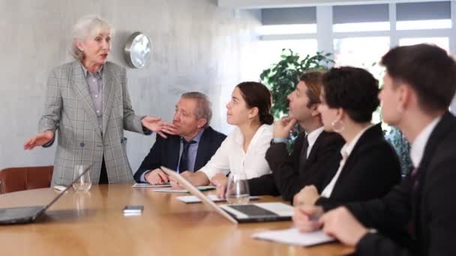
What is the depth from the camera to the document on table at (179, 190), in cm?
348.6
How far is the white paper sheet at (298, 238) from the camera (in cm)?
194.0
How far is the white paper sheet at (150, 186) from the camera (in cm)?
375.2
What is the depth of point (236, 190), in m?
2.699
